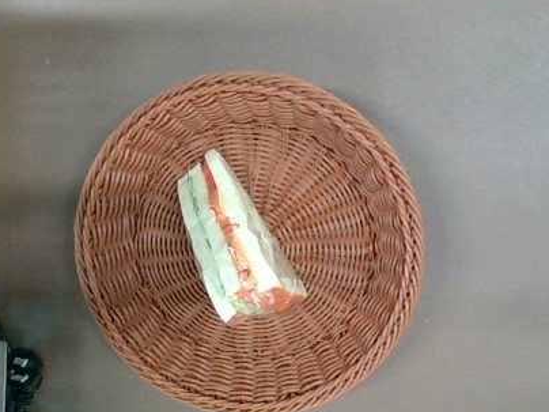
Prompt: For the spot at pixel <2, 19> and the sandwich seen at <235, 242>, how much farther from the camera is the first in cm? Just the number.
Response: 10.0

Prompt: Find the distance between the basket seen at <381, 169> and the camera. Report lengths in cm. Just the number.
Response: 42.0

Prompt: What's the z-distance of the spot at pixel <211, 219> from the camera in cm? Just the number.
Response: 41.0

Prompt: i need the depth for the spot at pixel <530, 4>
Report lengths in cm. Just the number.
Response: 44.5

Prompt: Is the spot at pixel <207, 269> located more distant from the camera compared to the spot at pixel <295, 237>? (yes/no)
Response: no

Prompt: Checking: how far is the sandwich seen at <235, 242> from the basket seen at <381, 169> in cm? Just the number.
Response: 13.0

